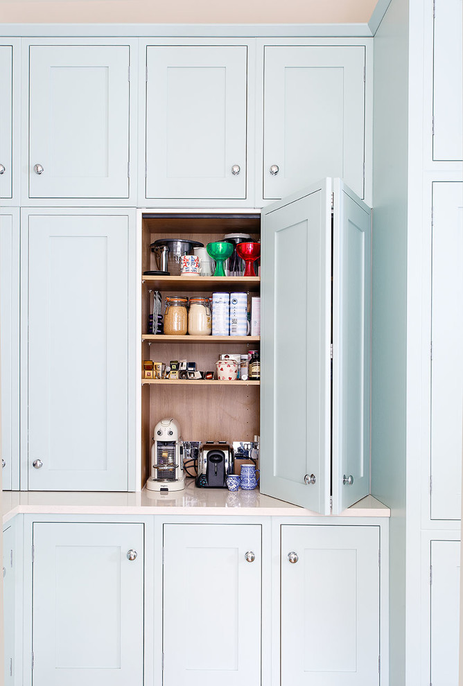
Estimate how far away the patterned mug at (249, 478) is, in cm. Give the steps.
Edge pixels: (249, 464), (249, 490)
Actual span ≈ 10.3 cm
Span in pixels = 490 - 464 = 26 px
Focal length ≈ 520 px
Distance = focal length · actual span / span in pixels = 520 · 10.3 / 26 = 206.0 cm
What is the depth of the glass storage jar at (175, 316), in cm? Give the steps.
Edge pixels: (175, 296), (175, 335)
Actual span ≈ 15.7 cm
Span in pixels = 335 - 296 = 39 px
Distance = focal length · actual span / span in pixels = 520 · 15.7 / 39 = 209.3 cm
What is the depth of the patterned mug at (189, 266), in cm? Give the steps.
Edge pixels: (189, 255), (189, 276)
Actual span ≈ 8.4 cm
Span in pixels = 276 - 255 = 21 px
Distance = focal length · actual span / span in pixels = 520 · 8.4 / 21 = 208.0 cm
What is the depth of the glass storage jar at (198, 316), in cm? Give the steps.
Edge pixels: (199, 297), (199, 335)
Actual span ≈ 15.5 cm
Span in pixels = 335 - 297 = 38 px
Distance = focal length · actual span / span in pixels = 520 · 15.5 / 38 = 212.1 cm
